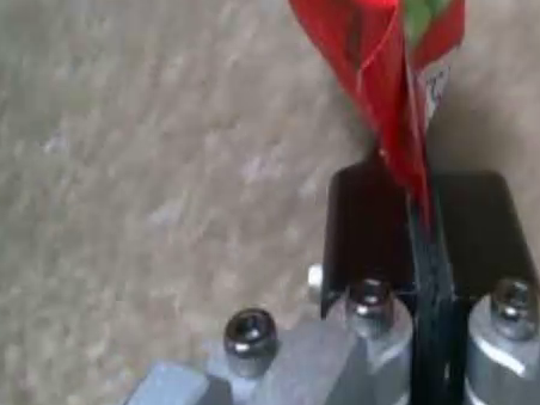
camera distance: the spot at <511, 97> less than the spot at <501, 221>? No
camera distance: the spot at <359, 207> less than the spot at <324, 110>? Yes
What is the distance between the camera and the spot at <154, 175>? Use a full sentence. Measured from the camera, the spot at <154, 175> is 5.2 inches away.
What's the range from the camera to the spot at <495, 146>? Use a full sentence. The camera is separated from the spot at <495, 146> by 4.8 inches.
